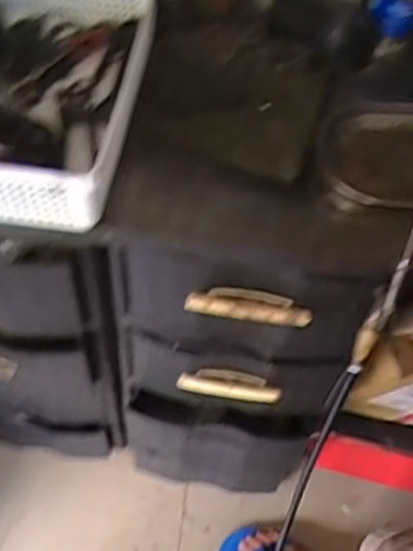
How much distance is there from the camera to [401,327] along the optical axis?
3.078 feet

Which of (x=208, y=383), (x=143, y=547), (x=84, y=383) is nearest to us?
(x=208, y=383)

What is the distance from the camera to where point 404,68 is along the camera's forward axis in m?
0.833

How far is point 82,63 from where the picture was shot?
0.752m

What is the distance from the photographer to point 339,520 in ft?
4.612

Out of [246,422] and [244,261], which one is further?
[246,422]

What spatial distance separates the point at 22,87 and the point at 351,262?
1.318 ft

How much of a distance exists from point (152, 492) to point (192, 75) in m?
0.911

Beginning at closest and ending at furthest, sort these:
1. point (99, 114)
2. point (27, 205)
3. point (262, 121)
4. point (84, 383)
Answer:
point (27, 205), point (99, 114), point (262, 121), point (84, 383)

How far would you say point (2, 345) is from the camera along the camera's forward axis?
89.7cm

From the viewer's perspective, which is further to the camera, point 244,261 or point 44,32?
point 44,32

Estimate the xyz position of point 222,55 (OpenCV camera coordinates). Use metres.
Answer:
(0.019, -0.265, 0.806)

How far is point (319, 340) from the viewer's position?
2.781 ft

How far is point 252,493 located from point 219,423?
386 mm

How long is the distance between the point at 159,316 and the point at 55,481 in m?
0.694

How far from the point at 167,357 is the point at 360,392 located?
0.356 m

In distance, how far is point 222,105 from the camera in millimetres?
774

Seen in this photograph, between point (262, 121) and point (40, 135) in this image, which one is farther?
point (262, 121)

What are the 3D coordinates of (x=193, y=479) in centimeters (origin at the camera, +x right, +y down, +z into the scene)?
(-2.8, 41.5, 135.8)

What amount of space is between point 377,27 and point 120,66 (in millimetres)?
313

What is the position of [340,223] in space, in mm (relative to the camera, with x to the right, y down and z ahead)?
(141, -55, 716)

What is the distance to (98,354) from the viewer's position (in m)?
0.974

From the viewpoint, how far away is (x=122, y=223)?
661mm
